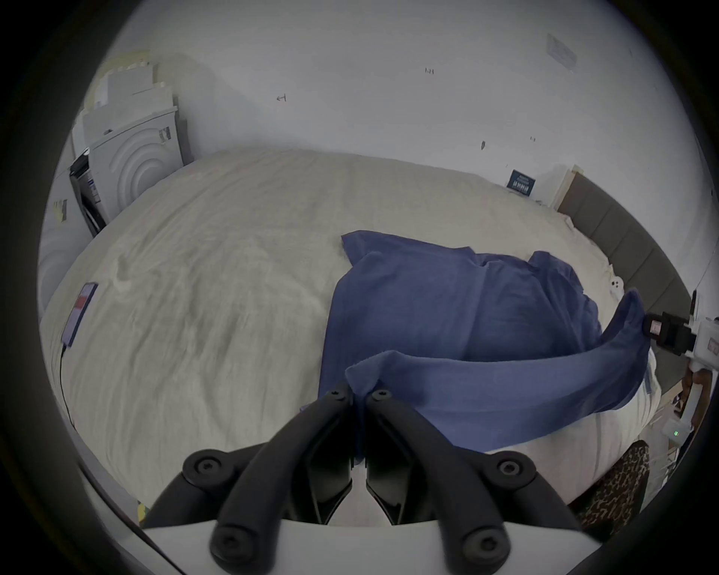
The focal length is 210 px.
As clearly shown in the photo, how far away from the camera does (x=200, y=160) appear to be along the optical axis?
701mm

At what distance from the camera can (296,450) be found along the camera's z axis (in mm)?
52

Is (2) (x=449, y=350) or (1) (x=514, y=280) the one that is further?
(1) (x=514, y=280)

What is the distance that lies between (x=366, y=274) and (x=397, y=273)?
0.050m

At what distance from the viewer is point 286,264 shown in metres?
0.305

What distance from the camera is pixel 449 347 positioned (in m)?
0.247

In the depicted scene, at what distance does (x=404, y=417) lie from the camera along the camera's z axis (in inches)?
2.81

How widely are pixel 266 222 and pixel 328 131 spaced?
73.4 cm

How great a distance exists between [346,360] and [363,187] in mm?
459

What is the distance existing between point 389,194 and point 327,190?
0.160 meters

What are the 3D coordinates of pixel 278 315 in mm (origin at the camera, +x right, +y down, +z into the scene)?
(-102, 34, 250)

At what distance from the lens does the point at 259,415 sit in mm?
173

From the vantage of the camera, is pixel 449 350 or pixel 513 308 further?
pixel 513 308

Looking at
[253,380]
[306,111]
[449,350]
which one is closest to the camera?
[253,380]

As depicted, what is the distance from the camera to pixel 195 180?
51.4 centimetres

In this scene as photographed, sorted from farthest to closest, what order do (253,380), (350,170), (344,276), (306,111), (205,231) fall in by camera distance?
(306,111), (350,170), (205,231), (344,276), (253,380)

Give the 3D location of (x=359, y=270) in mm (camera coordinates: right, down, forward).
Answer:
(-1, -24, 293)

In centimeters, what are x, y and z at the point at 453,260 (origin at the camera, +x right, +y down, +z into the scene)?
(16.5, -5.0, 35.3)

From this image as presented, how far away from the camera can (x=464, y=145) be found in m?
0.782

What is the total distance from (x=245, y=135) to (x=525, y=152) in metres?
1.439

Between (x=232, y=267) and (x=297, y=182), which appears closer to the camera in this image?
(x=232, y=267)

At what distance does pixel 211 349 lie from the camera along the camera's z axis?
20.6cm

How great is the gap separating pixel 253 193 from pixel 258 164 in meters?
0.280
